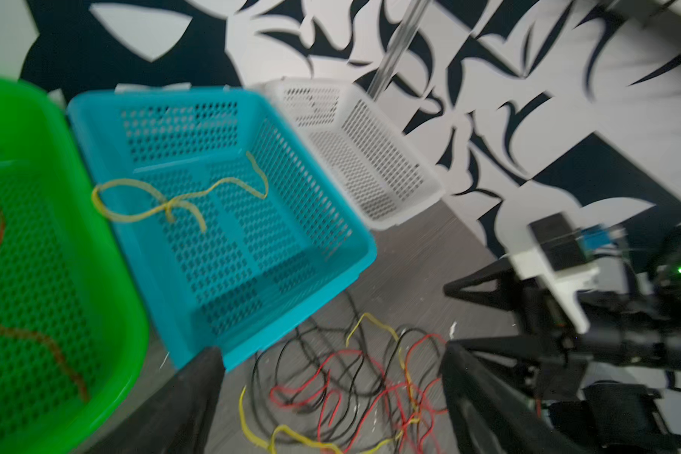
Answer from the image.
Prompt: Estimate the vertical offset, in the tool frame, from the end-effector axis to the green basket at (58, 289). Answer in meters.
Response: 0.099 meters down

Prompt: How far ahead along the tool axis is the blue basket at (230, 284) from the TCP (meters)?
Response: approx. 0.211 meters

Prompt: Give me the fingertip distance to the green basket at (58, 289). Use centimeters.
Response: approx. 34.1 centimeters

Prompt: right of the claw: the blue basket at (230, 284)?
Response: nope

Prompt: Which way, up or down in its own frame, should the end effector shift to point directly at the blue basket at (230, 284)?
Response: down

